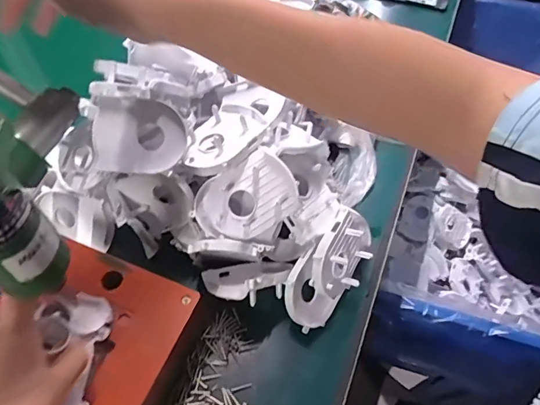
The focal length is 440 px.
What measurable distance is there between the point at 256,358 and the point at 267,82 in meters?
0.251

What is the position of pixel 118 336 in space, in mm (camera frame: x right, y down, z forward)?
(-121, 107, 350)

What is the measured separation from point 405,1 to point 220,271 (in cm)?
57.1

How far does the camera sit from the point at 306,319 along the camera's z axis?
0.408 metres

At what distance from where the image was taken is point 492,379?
2.035 feet

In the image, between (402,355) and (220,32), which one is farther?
(402,355)

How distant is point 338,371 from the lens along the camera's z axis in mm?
416

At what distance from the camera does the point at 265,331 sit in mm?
420

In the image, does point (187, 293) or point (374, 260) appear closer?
point (187, 293)

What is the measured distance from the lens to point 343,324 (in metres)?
0.430

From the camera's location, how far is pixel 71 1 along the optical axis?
0.783 ft

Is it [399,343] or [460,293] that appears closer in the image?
[399,343]

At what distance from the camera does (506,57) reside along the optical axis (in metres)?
0.975

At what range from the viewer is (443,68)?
288 mm

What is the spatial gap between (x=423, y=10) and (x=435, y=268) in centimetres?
43.6

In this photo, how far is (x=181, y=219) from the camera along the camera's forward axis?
1.403 ft

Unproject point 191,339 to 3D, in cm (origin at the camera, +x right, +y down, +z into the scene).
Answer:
(-7.3, 12.9, 41.2)

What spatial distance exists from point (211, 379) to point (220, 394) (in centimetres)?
1.6

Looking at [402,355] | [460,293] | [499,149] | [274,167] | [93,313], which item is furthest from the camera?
[460,293]

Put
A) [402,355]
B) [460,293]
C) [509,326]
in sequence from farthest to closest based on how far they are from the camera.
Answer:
[460,293] → [402,355] → [509,326]

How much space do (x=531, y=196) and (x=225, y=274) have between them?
0.275 m

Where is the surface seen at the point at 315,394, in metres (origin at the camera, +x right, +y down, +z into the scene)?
(0.042, 0.176, 0.403)

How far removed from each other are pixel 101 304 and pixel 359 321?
0.790 ft
